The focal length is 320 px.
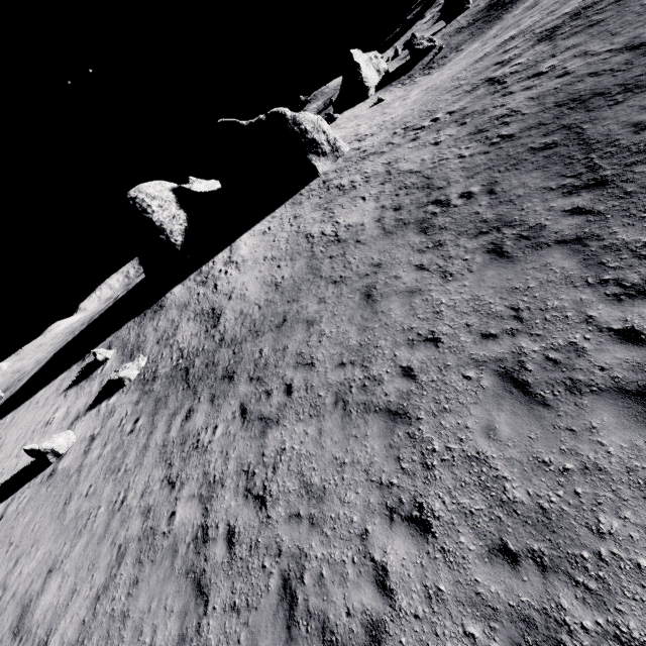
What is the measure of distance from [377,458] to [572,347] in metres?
4.32

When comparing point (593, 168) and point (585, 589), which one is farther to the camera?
point (593, 168)

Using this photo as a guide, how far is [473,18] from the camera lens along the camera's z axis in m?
51.4

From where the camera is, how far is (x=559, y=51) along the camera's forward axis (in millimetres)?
15125

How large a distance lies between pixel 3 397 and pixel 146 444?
27.1 metres

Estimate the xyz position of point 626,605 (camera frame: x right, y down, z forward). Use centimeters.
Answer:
(345, 321, 367)

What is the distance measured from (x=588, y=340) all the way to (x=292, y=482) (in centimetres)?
687

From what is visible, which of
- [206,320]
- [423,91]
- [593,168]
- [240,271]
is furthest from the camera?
[423,91]

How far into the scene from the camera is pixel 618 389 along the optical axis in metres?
5.09

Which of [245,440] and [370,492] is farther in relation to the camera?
[245,440]

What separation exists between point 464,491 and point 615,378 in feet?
9.98

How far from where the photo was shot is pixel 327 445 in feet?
26.0

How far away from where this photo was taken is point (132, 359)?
19703 millimetres

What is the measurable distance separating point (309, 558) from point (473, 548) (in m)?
3.14

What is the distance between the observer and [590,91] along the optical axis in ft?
36.9

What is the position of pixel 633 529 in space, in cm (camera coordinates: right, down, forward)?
(386, 257, 402)

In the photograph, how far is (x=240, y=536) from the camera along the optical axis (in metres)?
7.59

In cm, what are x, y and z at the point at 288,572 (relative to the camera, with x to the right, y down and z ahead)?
(-68, 491, 634)

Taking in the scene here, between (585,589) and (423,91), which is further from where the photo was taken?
(423,91)

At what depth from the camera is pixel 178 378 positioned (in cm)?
1558

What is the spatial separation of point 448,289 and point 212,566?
29.8 feet

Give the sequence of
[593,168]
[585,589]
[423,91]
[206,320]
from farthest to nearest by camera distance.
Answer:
[423,91] > [206,320] > [593,168] > [585,589]

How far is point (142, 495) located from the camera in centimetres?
1089
